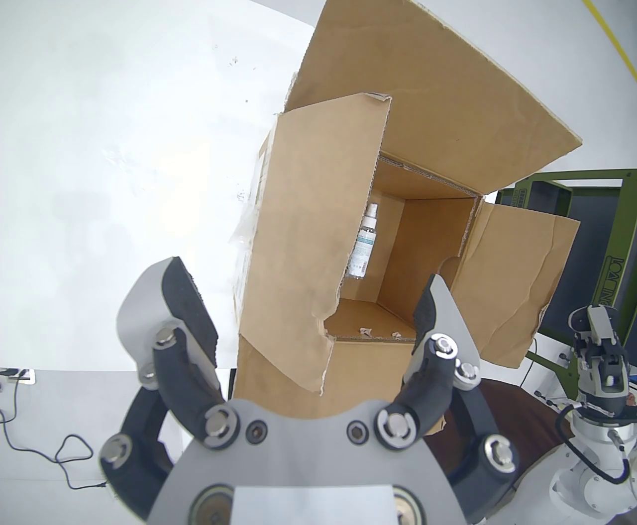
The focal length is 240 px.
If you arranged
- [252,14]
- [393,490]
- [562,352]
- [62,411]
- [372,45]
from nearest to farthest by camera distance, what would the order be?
[393,490]
[372,45]
[252,14]
[62,411]
[562,352]

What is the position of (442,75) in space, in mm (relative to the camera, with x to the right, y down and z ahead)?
(107, -152, 181)

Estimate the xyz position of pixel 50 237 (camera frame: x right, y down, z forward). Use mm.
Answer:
(-362, -37, 305)

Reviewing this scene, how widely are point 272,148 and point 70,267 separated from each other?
0.344m

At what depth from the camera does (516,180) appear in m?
0.299

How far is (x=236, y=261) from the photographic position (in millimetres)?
401

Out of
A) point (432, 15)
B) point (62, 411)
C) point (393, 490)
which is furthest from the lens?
point (62, 411)

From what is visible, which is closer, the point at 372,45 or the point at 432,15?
the point at 432,15

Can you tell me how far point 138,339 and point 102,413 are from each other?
1321mm

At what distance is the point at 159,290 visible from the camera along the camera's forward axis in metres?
0.092

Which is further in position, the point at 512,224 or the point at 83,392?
the point at 83,392

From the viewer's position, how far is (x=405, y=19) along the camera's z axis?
0.147 meters

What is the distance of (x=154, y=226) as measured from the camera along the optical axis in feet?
1.141

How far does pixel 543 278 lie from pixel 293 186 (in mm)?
371

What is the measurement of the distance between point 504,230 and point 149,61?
0.551 m

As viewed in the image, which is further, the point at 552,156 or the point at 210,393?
the point at 552,156

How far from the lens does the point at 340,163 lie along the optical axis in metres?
0.168

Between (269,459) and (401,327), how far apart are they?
1.270 ft

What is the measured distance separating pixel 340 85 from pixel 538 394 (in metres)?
3.427

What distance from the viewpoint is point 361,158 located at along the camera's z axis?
158 mm

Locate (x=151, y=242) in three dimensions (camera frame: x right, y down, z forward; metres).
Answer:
(-0.239, -0.033, 0.351)

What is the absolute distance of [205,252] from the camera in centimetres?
38.1

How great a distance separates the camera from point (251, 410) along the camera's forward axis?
0.063 metres
